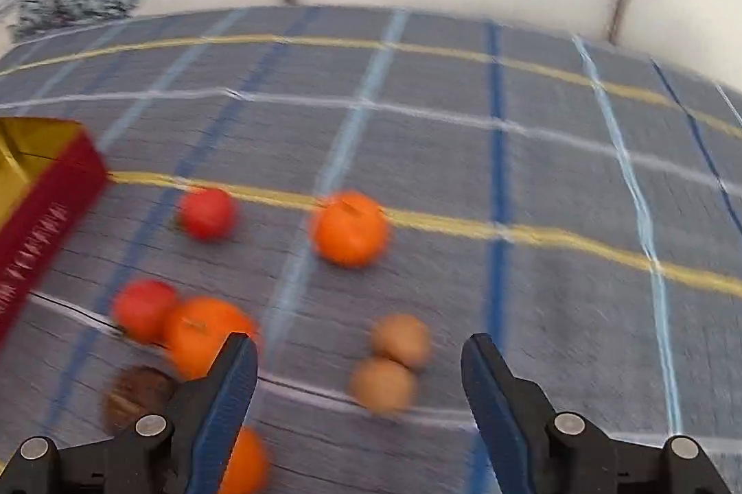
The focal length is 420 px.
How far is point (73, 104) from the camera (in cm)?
36.3
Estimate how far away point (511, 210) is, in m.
0.242
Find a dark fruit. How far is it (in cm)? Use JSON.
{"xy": [141, 390], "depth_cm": 15.4}
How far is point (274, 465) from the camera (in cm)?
15.8
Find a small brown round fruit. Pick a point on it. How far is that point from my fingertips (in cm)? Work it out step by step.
Where the fingertips would meet: at (361, 348), depth ≈ 12.9 cm
Small brown round fruit: at (400, 337), depth ≈ 17.4 cm
Forward = object depth − fingertip depth = 17.4 − 12.9 = 4.5 cm
Right of the fingertips ≈ 1.7 cm
Down from the fingertips ≈ 0.8 cm
Straight-line distance = √(forward² + right² + down²) = √(4.5² + 1.7² + 0.8²) = 4.9 cm
